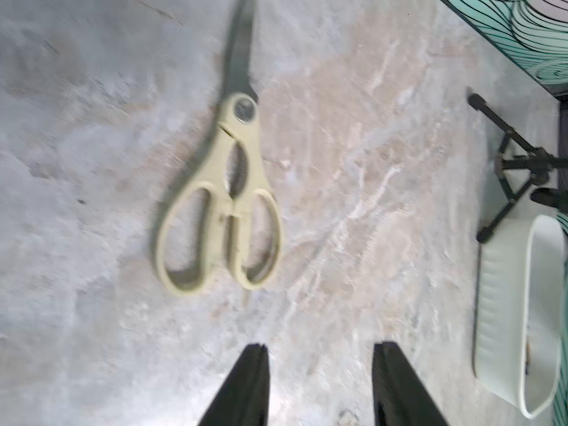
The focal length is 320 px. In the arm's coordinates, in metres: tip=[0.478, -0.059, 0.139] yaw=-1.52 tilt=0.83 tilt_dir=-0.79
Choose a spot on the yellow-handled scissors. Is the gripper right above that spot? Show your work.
Yellow-handled scissors: at (238, 115)
Spot straight below the gripper: (189, 276)
Offset right in the image ≈ 0.026 m
Offset up in the image ≈ 0.095 m
Image right, in the arm's axes = (cos(yaw), sin(yaw)) = (cos(-1.52), sin(-1.52)) = (0.051, -0.999)
Image up, in the arm's axes = (-sin(yaw), cos(yaw)) = (0.999, 0.051)
Move = offset right · image right + offset up · image up = 0.026 · (0.051, -0.999) + 0.095 · (0.999, 0.051) = (0.096, -0.021) m
Goal = tip + move = (0.478, -0.059) + (0.096, -0.021) = (0.574, -0.080) m
Distance to move = √(0.096² + (-0.021)²) = 0.098 m
Lined up (within 0.02 m)? 0.098 ≥ 0.02, so no
